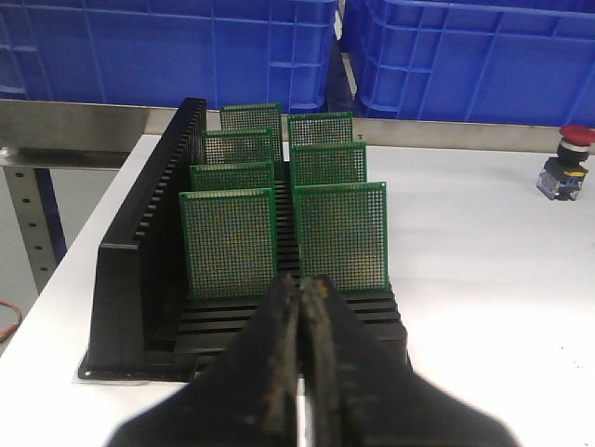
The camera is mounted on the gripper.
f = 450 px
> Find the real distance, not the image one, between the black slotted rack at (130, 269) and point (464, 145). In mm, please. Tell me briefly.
The distance is about 502 mm.
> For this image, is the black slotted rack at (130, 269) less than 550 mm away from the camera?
Yep
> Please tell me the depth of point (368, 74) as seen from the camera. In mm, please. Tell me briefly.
Estimated at 585 mm.
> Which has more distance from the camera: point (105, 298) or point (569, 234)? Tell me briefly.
Probably point (569, 234).
